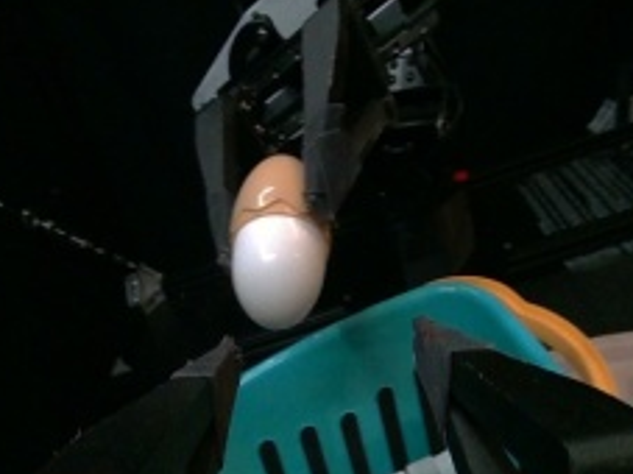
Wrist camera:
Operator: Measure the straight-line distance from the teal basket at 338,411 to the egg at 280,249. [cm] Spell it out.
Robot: twenty centimetres
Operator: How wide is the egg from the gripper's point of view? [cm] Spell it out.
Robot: four centimetres
